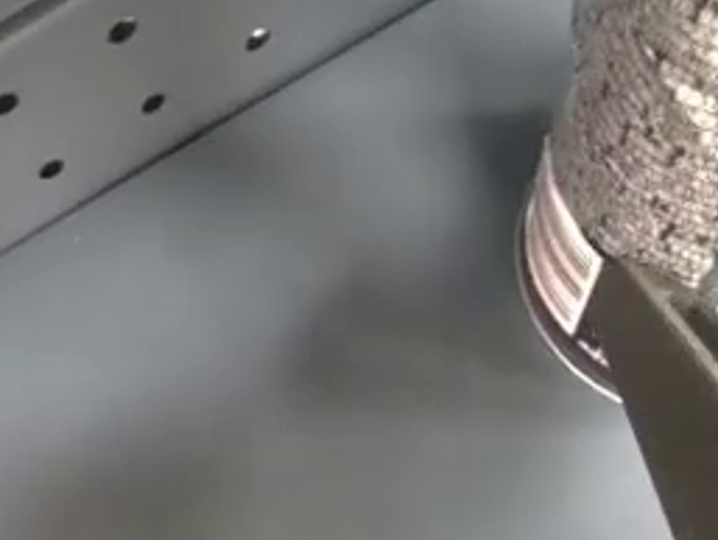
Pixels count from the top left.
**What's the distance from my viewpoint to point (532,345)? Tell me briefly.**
About 0.184 m from the camera.

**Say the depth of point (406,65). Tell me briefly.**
About 0.208 m from the camera.

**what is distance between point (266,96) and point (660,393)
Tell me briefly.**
My estimate is 0.117 m.

